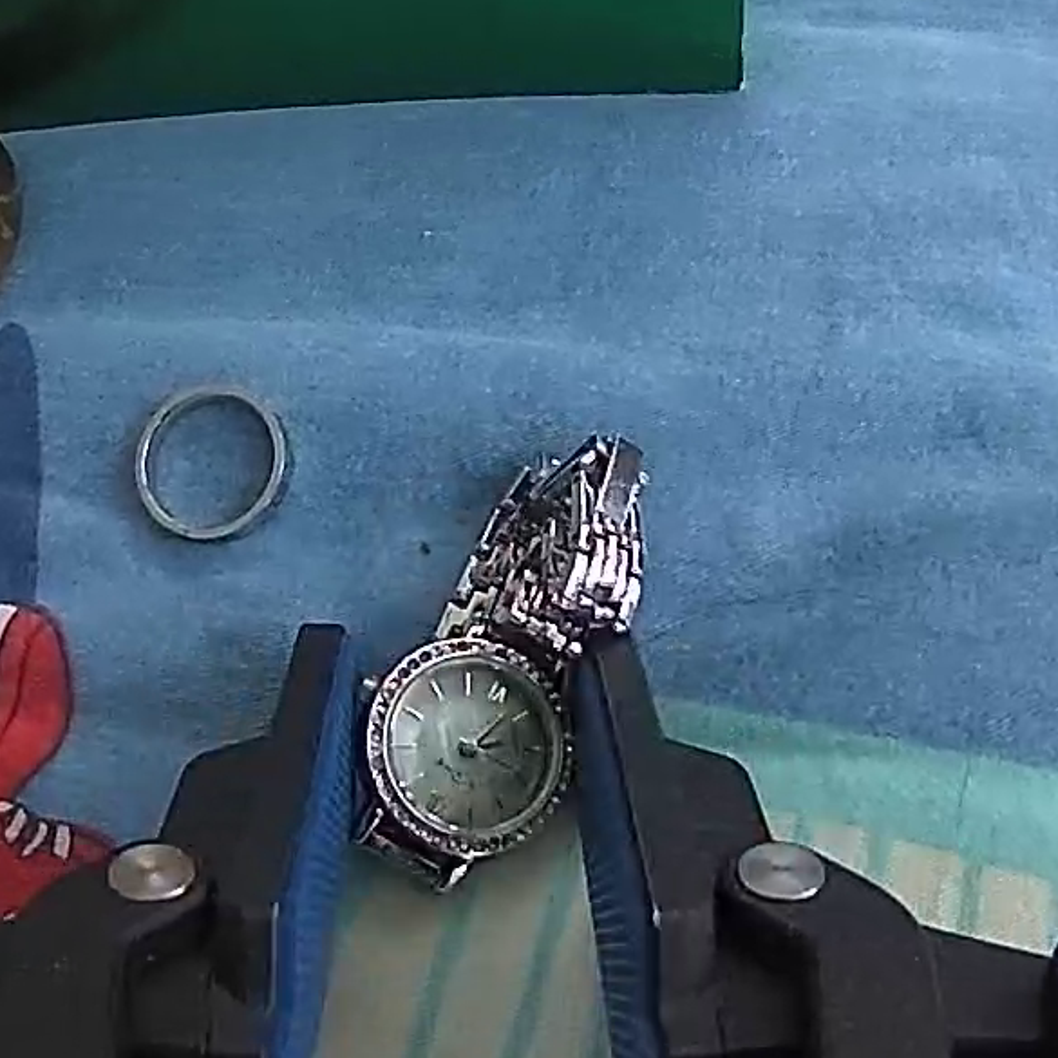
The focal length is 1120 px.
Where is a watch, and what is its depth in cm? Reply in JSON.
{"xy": [462, 774], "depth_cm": 11.1}
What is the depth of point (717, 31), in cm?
16.5
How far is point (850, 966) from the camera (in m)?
0.065
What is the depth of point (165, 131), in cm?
19.0
